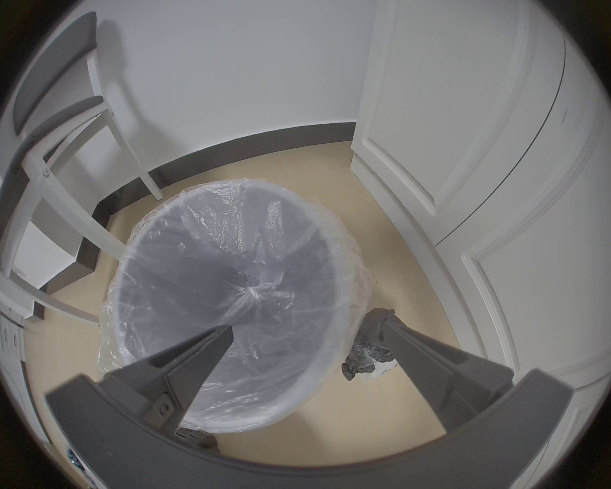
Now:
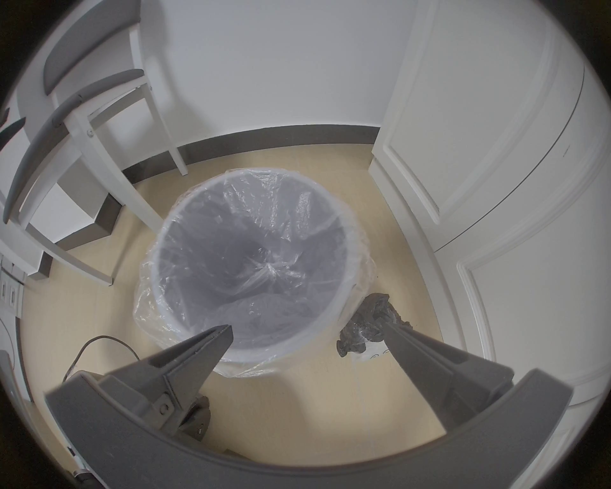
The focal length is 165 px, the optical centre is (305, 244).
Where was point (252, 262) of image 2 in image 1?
[234, 287]
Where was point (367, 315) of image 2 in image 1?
[371, 336]
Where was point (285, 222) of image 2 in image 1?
[256, 241]
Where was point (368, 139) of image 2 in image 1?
[347, 136]
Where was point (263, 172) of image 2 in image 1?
[222, 185]
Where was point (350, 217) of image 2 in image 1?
[333, 226]
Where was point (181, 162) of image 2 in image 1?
[154, 187]
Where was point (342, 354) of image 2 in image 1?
[349, 377]
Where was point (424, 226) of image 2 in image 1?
[420, 219]
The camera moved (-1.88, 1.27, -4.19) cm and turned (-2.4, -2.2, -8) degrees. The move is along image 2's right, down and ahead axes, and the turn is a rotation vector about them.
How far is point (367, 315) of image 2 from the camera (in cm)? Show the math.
Match in image 1: (371, 336)
Lens distortion: too large to triangulate
Depth by eye ≈ 22.5 cm
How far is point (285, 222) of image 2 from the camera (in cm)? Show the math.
Match in image 1: (256, 241)
Lens distortion: small
Without the rotation = (256, 241) rotated by (2.4, 2.2, 8) degrees = (264, 228)
Parallax in x = 264 − 285 = -21 px
Pixels from centre = 264 − 305 = -41 px
Depth = (focal length × move right − pixels from centre × move ahead) / parallax = (165 × (-1.88) − (-41) × (-4.19)) / (-21) = (-310.2 − 171.79) / (-21) = -481.99 / (-21) = 23.0 cm
